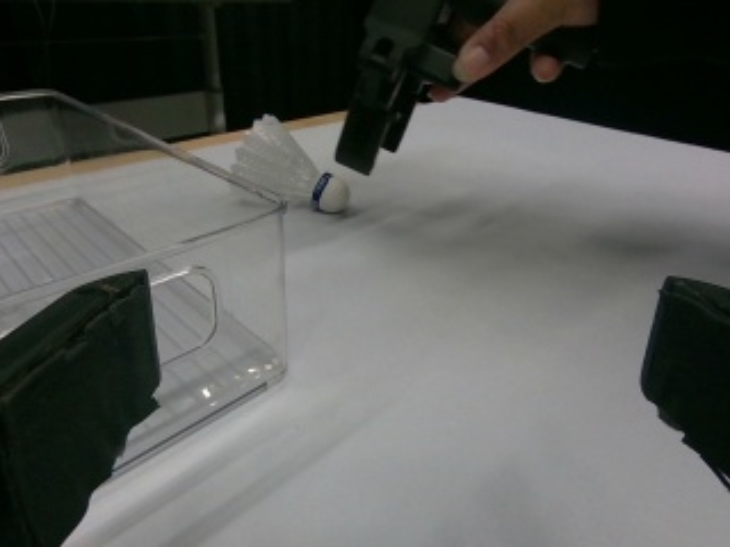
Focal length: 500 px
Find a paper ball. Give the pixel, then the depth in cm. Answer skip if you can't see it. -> skip
